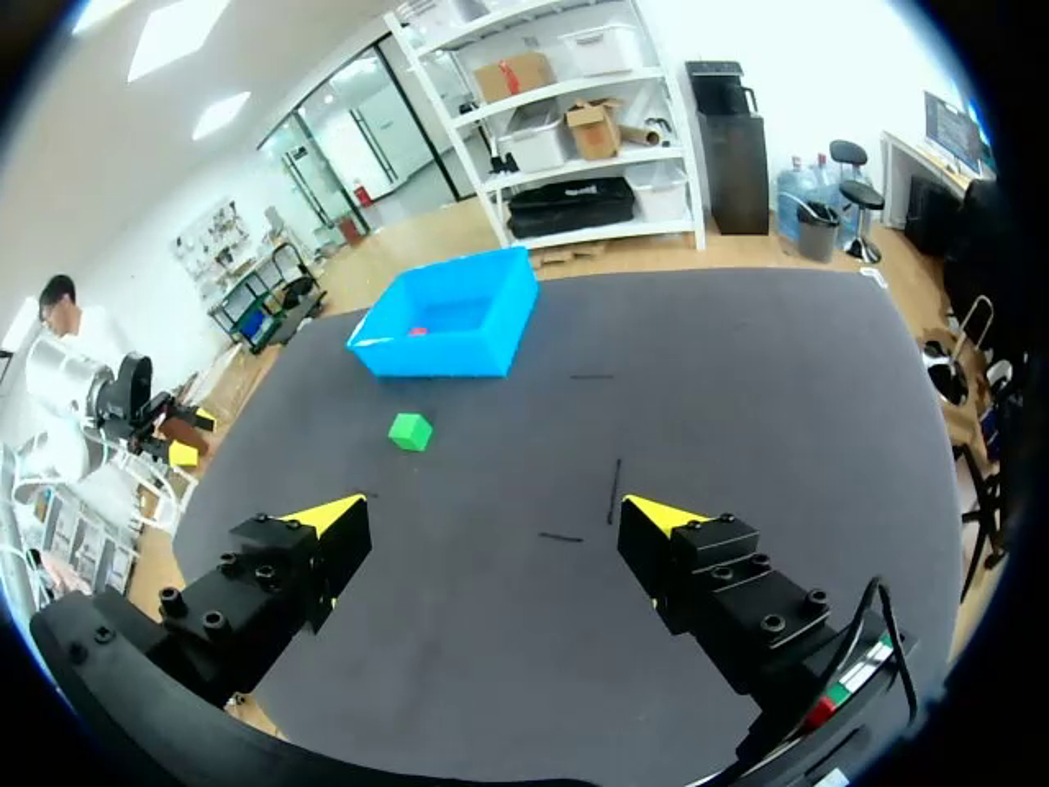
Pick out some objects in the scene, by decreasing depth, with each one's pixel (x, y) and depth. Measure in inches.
1. black bag: [549, 209]; 68.8 in
2. white metal shelf: [636, 227]; 62.3 in
3. clear plastic storage box: [659, 189]; 55.3 in
4. clear plastic storage box: [536, 136]; 51.2 in
5. white metal shelf: [630, 154]; 49.3 in
6. cardboard box: [592, 125]; 46.4 in
7. black cabinet: [733, 145]; 43.8 in
8. blue plastic bin: [464, 317]; 19.7 in
9. green cube: [408, 432]; 13.9 in

